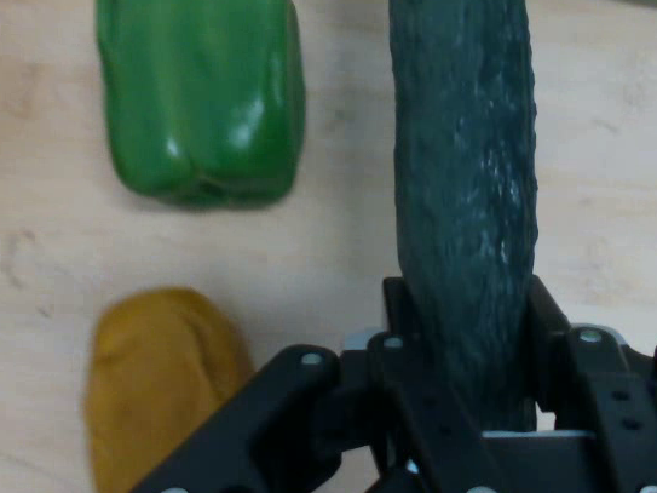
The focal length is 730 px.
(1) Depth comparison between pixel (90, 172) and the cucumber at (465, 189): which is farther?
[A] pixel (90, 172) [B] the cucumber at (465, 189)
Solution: A
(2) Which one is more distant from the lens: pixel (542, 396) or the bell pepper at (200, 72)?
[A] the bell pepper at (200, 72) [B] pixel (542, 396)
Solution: A
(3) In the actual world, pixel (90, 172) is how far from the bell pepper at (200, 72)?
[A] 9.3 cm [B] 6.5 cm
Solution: A
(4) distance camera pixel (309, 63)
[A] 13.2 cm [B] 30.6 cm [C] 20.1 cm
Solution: B
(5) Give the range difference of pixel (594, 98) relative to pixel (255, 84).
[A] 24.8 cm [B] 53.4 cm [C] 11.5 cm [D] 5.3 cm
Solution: D
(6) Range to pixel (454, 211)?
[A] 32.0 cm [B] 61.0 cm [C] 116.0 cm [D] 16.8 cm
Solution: D
